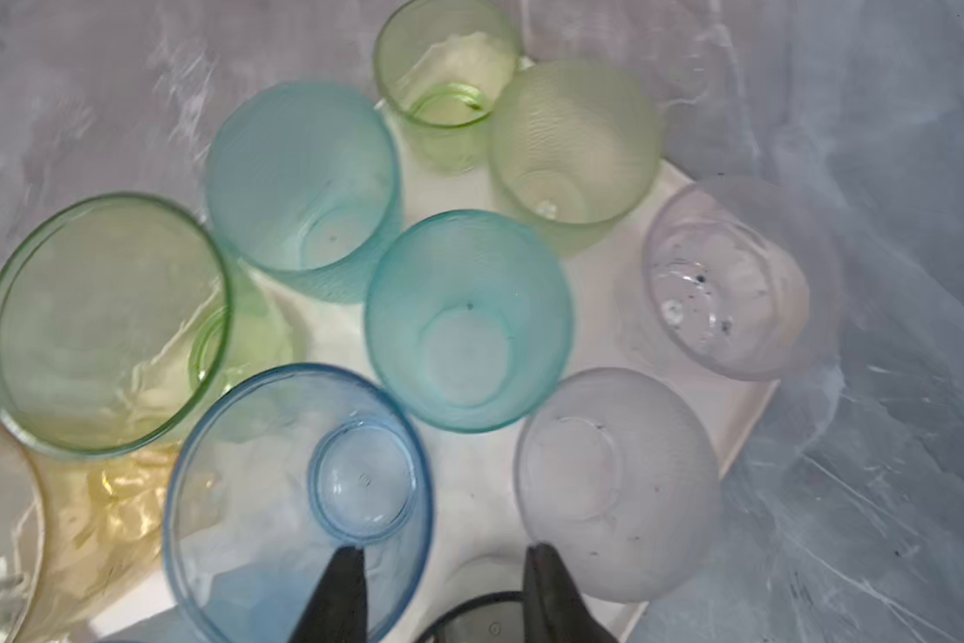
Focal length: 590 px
For the tray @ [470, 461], what's the left/right correction for the gripper?
Right 0.012 meters.
Would the gripper still be short of the tray after advancing 0.3 meters in the direction it points?
Nope.
